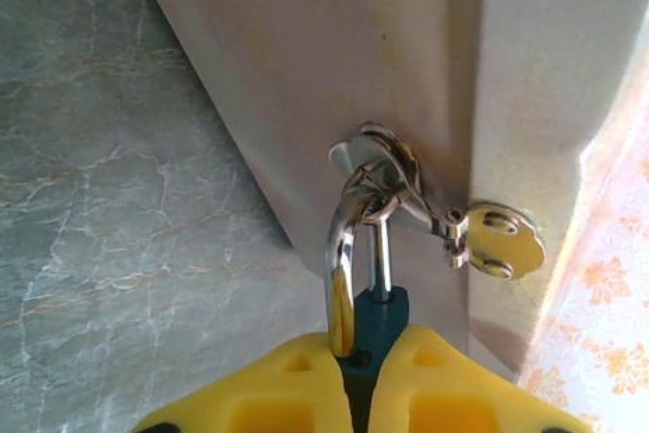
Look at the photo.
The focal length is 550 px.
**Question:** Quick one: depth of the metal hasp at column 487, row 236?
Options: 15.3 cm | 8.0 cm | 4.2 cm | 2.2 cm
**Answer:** 8.0 cm

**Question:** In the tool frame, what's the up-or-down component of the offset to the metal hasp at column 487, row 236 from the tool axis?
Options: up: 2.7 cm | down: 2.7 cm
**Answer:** up: 2.7 cm

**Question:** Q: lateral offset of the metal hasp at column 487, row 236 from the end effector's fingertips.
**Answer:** right: 1.9 cm

